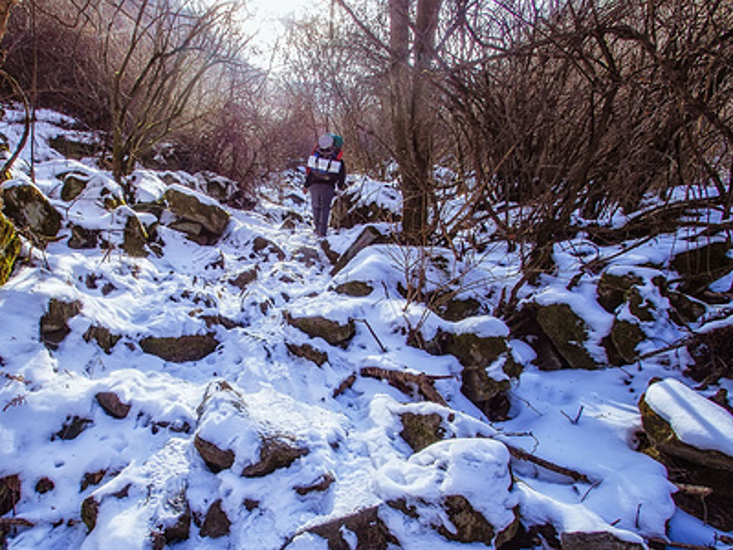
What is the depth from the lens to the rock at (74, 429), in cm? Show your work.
Opposite edges: (51, 439), (92, 421)
Physical span across the line of sight ≈ 27.5 cm
Apparent span = √((92 − 51)² + (439 − 421)²) = 45 px
Focal length ≈ 370 px
Depth = focal length × physical span ÷ apparent span = 370 × 27.5 ÷ 45 = 226.1 cm
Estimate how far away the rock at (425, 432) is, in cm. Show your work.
Opposite edges: (400, 432), (446, 432)
Physical span across the line of sight ≈ 27.5 cm
Apparent span = 446 − 400 = 46 px
Depth = focal length × physical span ÷ apparent span = 370 × 27.5 ÷ 46 = 221.2 cm
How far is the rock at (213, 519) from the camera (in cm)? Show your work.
Opposite edges: (216, 500), (215, 538)
Physical span across the line of sight ≈ 19.2 cm
Apparent span = √((216 − 215)² + (538 − 500)²) = 38 px
Depth = focal length × physical span ÷ apparent span = 370 × 19.2 ÷ 38 = 186.9 cm
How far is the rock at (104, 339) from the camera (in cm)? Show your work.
Opposite edges: (87, 329), (115, 345)
Physical span across the line of sight ≈ 26.2 cm
Apparent span = √((115 − 87)² + (345 − 329)²) = 32 px
Depth = focal length × physical span ÷ apparent span = 370 × 26.2 ÷ 32 = 302.9 cm
